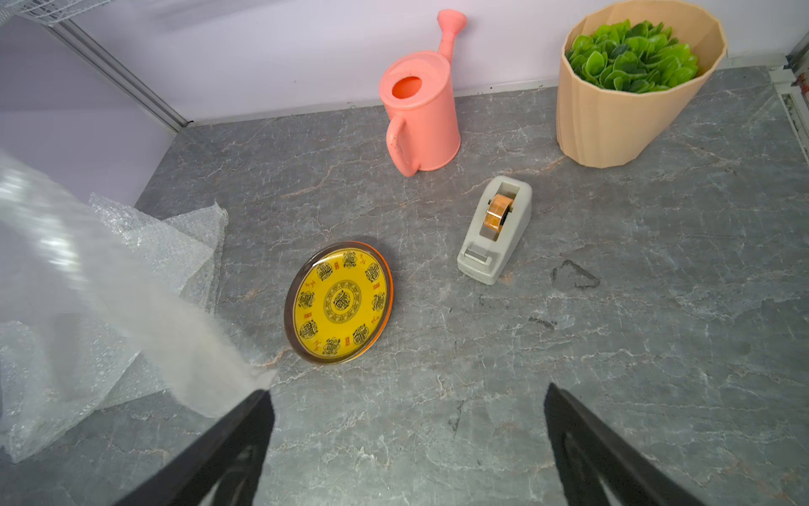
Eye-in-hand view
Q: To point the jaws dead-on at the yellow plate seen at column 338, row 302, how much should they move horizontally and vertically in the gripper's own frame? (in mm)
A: left by 88 and down by 139
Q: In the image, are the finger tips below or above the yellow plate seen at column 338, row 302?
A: below
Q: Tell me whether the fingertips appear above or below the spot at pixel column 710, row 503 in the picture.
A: above
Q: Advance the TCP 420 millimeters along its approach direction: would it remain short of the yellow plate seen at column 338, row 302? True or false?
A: false
